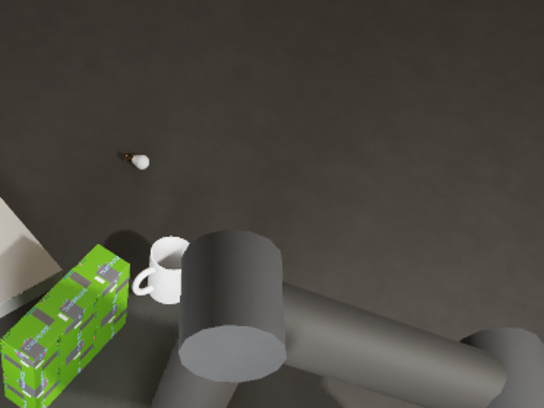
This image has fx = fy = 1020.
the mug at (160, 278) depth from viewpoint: 1.58 metres
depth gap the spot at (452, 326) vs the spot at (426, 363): 0.60 metres
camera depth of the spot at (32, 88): 1.89 metres
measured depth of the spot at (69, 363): 1.46 metres
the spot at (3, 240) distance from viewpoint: 1.61 metres
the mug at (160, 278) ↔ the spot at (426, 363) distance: 0.60 metres
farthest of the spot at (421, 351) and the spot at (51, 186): The spot at (51, 186)
